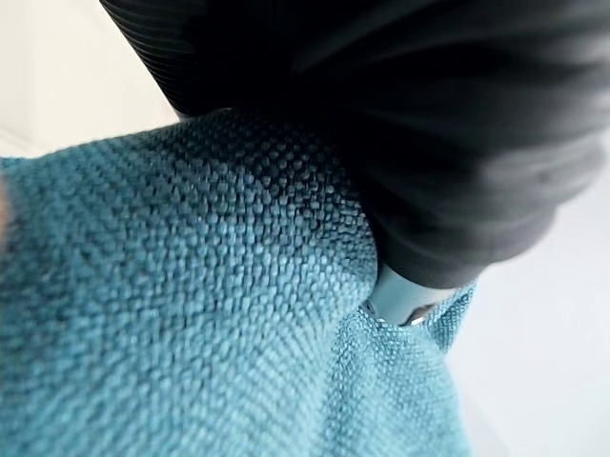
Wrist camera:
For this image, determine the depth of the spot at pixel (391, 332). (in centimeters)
9.5 centimetres
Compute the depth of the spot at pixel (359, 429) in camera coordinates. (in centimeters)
8.3 centimetres
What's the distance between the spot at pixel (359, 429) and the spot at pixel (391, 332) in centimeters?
2.9 centimetres
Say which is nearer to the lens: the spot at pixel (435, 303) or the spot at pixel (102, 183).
the spot at pixel (102, 183)
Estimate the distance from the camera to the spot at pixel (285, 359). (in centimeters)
6.5 centimetres
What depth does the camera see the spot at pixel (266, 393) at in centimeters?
6.3 centimetres
